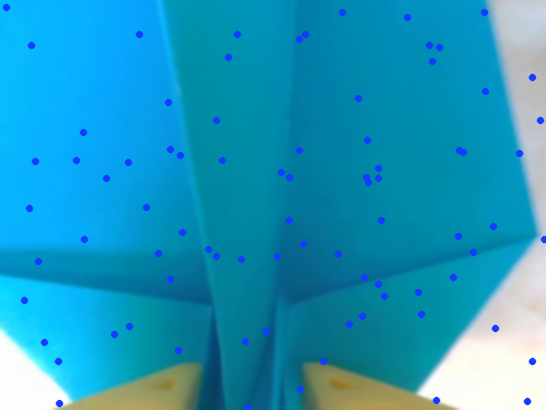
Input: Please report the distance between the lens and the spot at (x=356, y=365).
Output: Approx. 97 millimetres
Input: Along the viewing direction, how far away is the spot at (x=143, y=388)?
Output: Approx. 73 millimetres
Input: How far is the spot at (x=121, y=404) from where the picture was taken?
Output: Approx. 67 millimetres
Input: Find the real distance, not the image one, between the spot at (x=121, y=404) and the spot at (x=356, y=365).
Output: Approx. 55 millimetres
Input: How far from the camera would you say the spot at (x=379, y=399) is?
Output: Approx. 71 millimetres
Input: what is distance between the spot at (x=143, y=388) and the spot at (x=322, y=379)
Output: Approx. 34 millimetres
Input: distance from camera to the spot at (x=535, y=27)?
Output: Approx. 97 millimetres
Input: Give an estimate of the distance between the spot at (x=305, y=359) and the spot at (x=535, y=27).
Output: Approx. 92 millimetres
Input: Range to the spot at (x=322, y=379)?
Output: Approx. 79 millimetres
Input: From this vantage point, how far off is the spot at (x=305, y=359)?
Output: Approx. 97 millimetres
